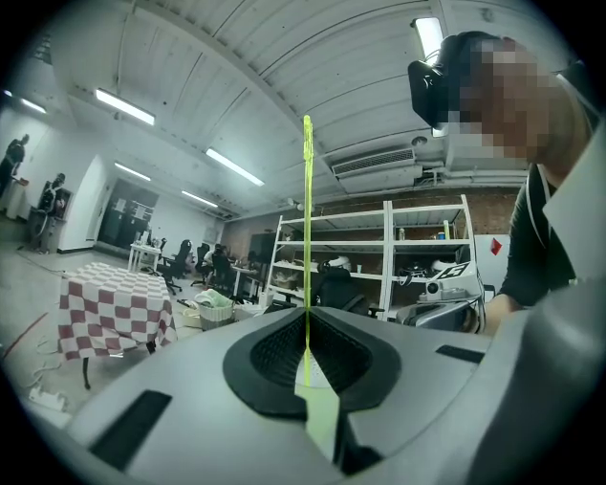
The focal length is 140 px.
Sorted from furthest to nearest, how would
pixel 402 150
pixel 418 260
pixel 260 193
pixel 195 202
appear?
pixel 195 202
pixel 260 193
pixel 418 260
pixel 402 150

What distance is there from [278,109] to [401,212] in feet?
6.565

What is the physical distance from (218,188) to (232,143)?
2.131 metres

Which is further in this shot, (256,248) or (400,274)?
(256,248)

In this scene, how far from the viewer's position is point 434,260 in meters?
1.659

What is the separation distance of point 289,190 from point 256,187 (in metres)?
0.887

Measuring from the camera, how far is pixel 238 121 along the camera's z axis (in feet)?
5.558

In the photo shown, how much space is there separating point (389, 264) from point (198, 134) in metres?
3.667

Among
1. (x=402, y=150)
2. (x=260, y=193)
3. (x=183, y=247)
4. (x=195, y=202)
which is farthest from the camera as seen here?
(x=195, y=202)

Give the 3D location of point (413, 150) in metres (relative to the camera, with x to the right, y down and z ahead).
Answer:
(1.496, -1.237, 1.463)

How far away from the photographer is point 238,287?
346.9cm

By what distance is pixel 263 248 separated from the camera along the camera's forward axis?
359.3cm

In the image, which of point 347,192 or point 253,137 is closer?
point 253,137

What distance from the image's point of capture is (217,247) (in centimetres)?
328.3

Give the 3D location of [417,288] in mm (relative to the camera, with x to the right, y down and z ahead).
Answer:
(1630, 666, 1704)

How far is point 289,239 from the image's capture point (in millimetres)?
2734

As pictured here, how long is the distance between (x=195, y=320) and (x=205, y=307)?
47.8 centimetres

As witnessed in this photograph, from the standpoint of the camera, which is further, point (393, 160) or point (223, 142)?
point (223, 142)

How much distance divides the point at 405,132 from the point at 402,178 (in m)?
0.725

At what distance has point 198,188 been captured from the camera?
3920 mm

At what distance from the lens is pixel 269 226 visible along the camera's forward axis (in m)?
4.163

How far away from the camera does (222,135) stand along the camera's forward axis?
194.9cm

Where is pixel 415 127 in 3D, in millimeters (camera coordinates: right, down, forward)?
(1492, -1517, 1301)
